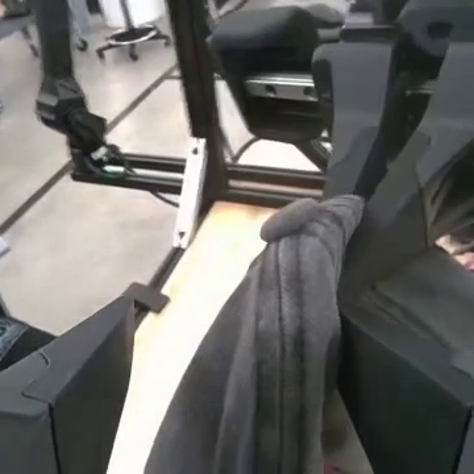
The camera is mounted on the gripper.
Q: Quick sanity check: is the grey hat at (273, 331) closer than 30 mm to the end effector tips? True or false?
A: True.
